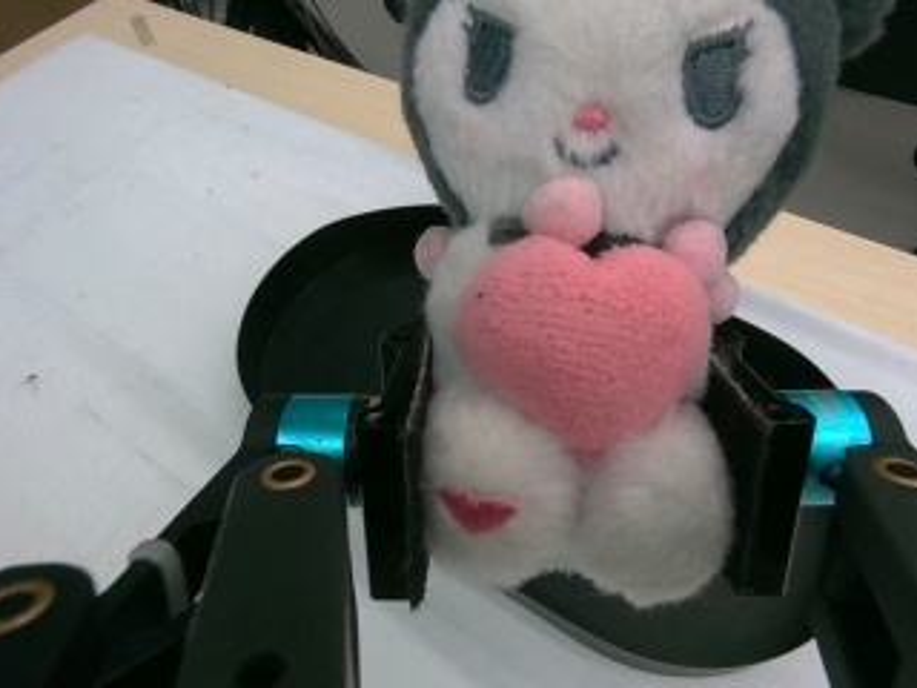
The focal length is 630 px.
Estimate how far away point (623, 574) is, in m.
0.071
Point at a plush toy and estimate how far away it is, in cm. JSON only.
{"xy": [614, 118], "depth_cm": 6.4}
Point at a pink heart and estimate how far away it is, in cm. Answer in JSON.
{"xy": [580, 325], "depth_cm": 5.7}
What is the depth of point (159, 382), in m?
0.330
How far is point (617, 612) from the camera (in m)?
0.238
